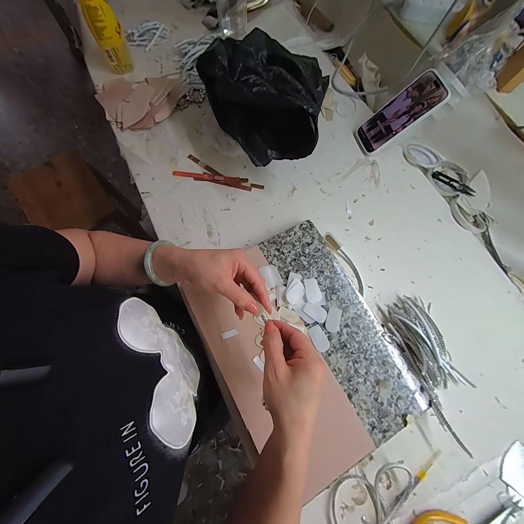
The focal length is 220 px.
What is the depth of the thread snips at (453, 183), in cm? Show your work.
Opposite edges: (432, 173), (474, 195)
Actual size parallel to the image plane ≈ 11.3 cm
Size in the image = √((474 - 432)² + (195 - 173)²) = 47 px
Depth = focal length · actual size / size in the image = 220 · 11.3 / 47 = 52.9 cm
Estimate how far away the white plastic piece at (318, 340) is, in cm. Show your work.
Opposite edges: (311, 326), (325, 351)
Actual size parallel to the image plane ≈ 4.9 cm
Size in the image = √((325 - 311)² + (351 - 326)²) = 29 px
Depth = focal length · actual size / size in the image = 220 · 4.9 / 29 = 37.2 cm
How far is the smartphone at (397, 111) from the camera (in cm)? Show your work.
Opposite edges: (359, 146), (442, 80)
Actual size parallel to the image plane ≈ 23.3 cm
Size in the image = √((442 - 359)² + (146 - 80)²) = 106 px
Depth = focal length · actual size / size in the image = 220 · 23.3 / 106 = 48.4 cm
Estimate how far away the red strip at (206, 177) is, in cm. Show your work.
Opposite edges: (172, 172), (248, 180)
Actual size parallel to the image plane ≈ 16.9 cm
Size in the image = √((248 - 172)² + (180 - 172)²) = 76 px
Depth = focal length · actual size / size in the image = 220 · 16.9 / 76 = 48.9 cm
